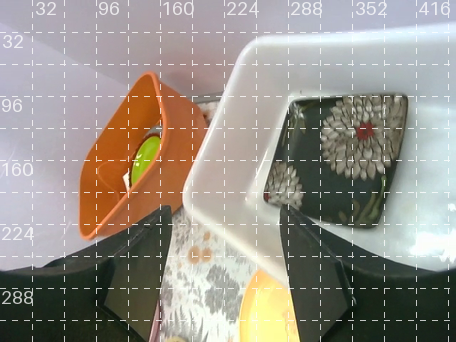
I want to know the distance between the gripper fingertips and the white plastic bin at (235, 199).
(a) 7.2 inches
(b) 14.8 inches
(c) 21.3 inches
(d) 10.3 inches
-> b
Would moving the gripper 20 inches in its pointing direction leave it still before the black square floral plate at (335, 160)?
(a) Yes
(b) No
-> b
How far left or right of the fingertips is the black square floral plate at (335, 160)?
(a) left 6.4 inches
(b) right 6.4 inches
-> b
